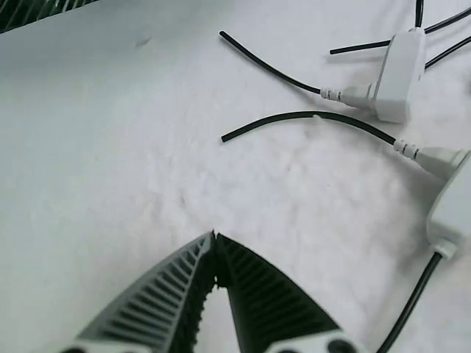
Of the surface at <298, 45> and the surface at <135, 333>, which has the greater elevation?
The surface at <135, 333> is higher.

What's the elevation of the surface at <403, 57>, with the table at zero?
It's 3.3 cm up.

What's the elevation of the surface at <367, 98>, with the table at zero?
It's 2.0 cm up.

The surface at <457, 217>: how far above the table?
It's 2.1 cm up.

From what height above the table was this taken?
It's 19.1 cm up.

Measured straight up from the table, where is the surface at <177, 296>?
It's 10.3 cm up.

